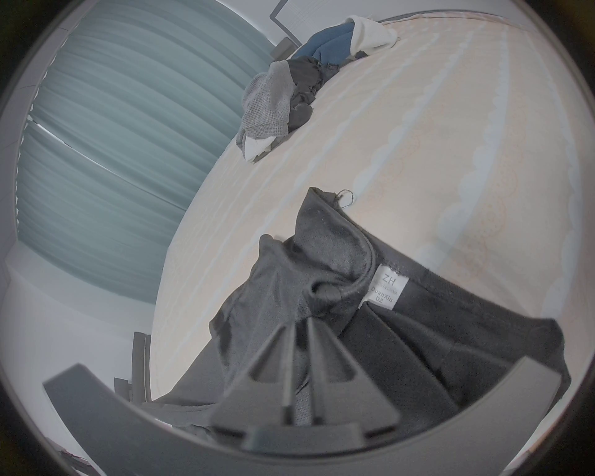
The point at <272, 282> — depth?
Approx. 12.7 centimetres.
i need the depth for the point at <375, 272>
Approx. 8.9 centimetres.
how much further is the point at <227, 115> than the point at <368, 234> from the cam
Approx. 97.7 centimetres.
